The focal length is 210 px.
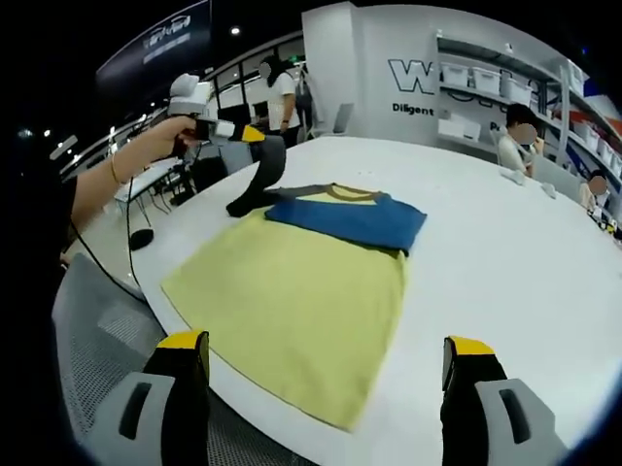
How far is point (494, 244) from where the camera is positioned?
0.950 ft

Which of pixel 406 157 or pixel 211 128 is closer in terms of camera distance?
pixel 211 128

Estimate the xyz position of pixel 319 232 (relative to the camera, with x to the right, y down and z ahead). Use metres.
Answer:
(-0.005, -0.019, 0.357)

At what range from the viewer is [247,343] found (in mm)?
206

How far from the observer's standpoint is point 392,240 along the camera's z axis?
30.9 centimetres

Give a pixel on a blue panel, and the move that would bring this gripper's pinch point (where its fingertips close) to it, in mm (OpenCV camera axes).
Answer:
(350, 218), offset (41, -101, 249)

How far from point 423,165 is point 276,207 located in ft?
1.763

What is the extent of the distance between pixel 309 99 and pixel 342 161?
2076 millimetres

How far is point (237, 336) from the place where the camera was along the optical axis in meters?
0.213

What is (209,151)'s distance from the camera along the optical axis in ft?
7.326

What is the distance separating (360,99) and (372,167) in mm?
2098

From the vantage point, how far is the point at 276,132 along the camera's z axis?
192.5 cm

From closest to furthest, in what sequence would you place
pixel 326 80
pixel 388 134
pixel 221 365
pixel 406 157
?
pixel 221 365
pixel 406 157
pixel 326 80
pixel 388 134

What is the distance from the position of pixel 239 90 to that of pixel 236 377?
4697mm

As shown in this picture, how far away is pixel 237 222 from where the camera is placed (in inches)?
16.35

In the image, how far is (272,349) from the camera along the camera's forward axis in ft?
0.658

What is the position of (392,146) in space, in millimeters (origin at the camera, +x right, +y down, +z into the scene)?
(335, -468, 867)

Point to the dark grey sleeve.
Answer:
(255, 184)

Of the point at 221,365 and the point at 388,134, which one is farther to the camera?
the point at 388,134
